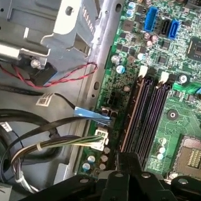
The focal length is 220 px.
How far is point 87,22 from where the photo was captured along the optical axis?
0.147m

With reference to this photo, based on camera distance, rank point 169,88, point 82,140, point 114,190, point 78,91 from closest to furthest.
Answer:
point 114,190
point 82,140
point 169,88
point 78,91

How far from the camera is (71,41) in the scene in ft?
0.356

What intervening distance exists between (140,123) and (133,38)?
0.285 ft

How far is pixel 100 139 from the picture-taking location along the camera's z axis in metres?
0.202

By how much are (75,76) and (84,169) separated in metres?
0.097

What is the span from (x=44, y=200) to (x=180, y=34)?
0.192 metres

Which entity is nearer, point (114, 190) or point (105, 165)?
point (114, 190)

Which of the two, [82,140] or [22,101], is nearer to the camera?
[82,140]

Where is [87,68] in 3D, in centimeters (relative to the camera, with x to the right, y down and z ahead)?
(-1.4, -3.4, 23.2)

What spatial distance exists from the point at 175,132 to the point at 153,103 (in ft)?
0.137

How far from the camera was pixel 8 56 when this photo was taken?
0.091 m

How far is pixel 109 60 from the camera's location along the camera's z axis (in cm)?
21.9

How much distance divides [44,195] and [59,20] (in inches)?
2.85

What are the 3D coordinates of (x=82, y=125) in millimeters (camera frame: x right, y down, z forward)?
(-19, 27, 237)

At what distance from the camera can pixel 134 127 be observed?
0.220 metres

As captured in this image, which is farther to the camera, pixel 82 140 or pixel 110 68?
pixel 110 68

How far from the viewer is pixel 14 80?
238 millimetres

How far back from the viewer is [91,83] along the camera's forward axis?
233 millimetres

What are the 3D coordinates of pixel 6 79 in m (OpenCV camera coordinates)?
(-0.101, -0.023, 0.238)

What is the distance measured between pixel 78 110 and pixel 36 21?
10.7cm

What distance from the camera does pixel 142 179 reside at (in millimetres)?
113

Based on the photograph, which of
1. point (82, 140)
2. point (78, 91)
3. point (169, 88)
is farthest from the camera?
point (78, 91)
